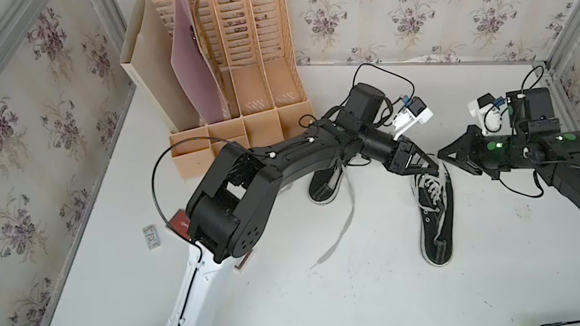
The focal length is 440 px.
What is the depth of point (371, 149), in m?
0.819
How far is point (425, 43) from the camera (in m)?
1.232
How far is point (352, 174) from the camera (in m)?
1.005
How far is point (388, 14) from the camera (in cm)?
115.9
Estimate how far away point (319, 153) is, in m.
0.679
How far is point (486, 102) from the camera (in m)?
0.790
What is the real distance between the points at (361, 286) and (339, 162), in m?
0.278
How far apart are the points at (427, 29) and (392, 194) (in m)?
0.480
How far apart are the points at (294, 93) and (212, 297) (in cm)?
63.4
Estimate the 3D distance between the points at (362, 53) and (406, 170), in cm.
52.0
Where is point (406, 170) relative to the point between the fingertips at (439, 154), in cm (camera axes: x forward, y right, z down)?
-2.1, -6.8, 2.8
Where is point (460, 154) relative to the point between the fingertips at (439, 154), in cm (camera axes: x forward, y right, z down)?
-9.6, 1.2, -1.1
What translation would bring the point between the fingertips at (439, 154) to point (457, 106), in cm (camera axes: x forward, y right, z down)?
-1.4, 3.0, -9.3
